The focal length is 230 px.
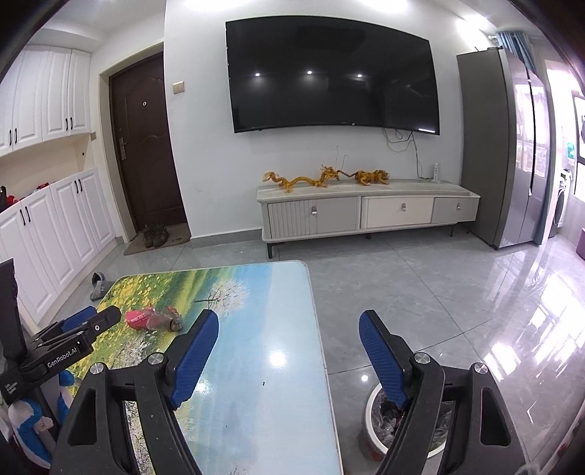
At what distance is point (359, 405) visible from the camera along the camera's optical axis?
0.604 metres

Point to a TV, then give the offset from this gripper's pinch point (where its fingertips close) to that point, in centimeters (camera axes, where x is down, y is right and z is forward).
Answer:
(329,73), offset (-120.9, 26.6, 96.0)

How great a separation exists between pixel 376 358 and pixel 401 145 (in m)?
1.796

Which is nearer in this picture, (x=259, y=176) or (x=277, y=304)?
(x=277, y=304)

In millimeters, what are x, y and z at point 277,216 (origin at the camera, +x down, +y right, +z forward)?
(-225, -67, 1335)

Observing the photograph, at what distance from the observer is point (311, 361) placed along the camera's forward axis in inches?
12.30

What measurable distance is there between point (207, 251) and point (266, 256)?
1.609 ft

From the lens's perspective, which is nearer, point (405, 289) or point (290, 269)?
point (290, 269)

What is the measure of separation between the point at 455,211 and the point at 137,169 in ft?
9.904

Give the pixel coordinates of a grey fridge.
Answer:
(501, 146)

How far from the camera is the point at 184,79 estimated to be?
1.075 metres

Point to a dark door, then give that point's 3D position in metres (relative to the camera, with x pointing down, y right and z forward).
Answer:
(146, 146), at (-1.104, -1.451, 1.771)

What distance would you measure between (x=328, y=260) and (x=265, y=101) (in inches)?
43.15

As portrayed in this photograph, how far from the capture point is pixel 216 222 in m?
1.640

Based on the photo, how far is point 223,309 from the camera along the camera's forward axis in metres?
0.429

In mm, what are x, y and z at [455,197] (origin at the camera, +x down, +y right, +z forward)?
(-437, 1290, 1345)

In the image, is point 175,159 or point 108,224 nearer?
point 175,159

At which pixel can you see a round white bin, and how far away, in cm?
[377, 420], 35.6 cm

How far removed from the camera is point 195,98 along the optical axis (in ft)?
3.809

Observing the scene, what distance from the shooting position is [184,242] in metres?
1.833

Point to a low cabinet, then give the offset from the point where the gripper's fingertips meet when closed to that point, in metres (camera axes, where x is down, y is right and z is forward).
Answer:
(366,212), offset (-0.308, 0.501, 1.250)

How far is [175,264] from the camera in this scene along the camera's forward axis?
5.004 feet
